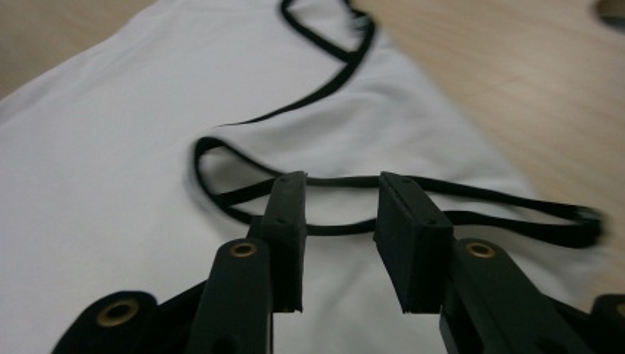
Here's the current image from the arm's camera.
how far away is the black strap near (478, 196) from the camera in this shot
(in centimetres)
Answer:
About 15.9 cm
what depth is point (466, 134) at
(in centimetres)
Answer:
About 18.0 cm
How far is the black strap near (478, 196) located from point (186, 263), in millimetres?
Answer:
About 148 mm
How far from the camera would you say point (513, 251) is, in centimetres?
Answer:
About 14.4 cm
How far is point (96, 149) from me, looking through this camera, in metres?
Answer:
About 0.204 m
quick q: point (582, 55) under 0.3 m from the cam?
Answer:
Yes
